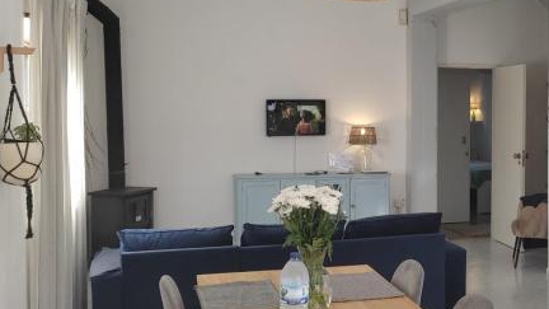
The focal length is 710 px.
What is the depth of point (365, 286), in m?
3.324
